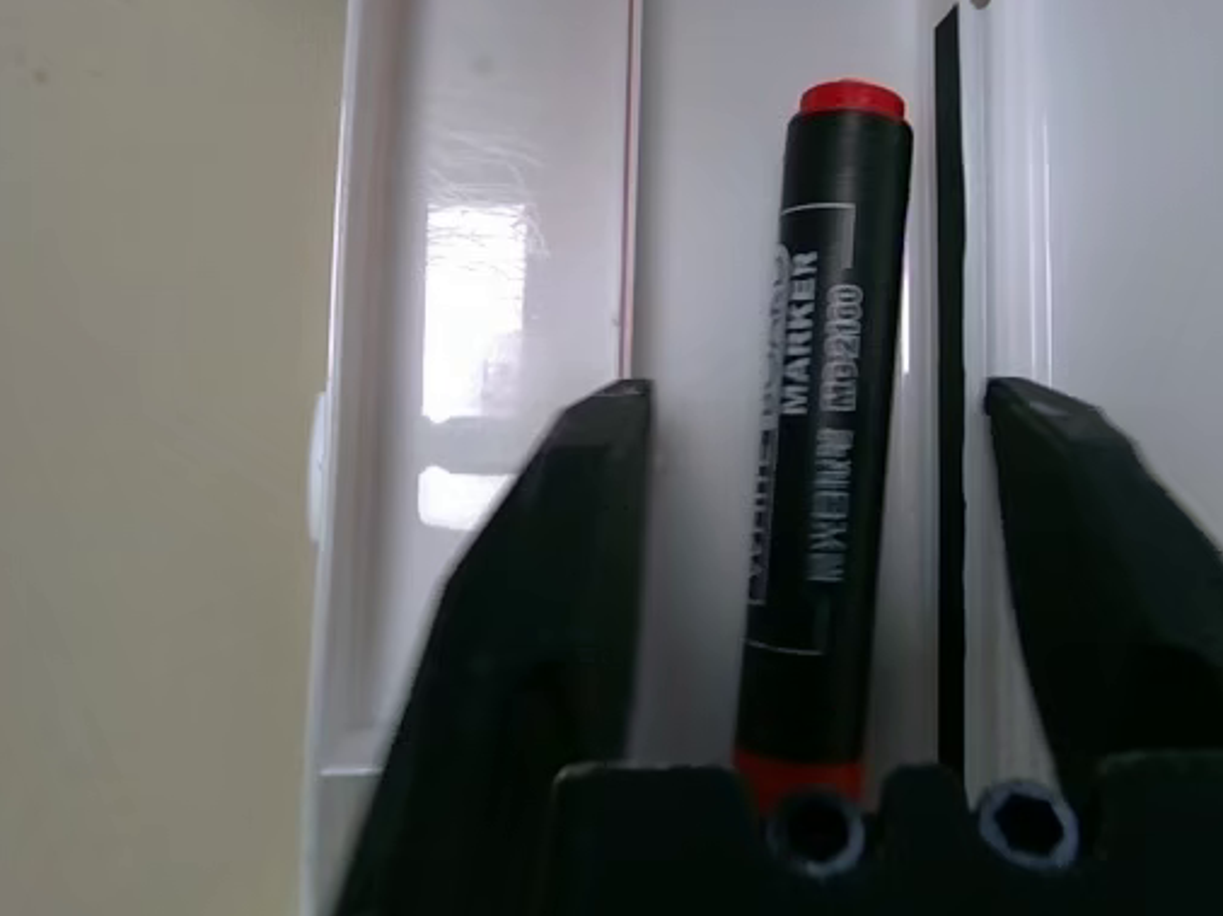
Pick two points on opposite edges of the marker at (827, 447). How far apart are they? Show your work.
Physical size ≈ 1.7 cm
Endpoints: (761, 442), (886, 452)
Apparent size = √((886 - 761)² + (452 - 442)²) = 125 px
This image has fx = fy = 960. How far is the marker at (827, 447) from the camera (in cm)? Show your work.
Distance from the camera = focal length · physical size / apparent size = 960 · 1.7 / 125 = 13.1 cm
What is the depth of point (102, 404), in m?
0.127
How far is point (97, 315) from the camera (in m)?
0.127
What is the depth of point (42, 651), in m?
0.123
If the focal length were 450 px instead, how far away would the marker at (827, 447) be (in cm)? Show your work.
Distance from the camera = focal length · physical size / apparent size = 450 · 1.7 / 125 = 6.1 cm
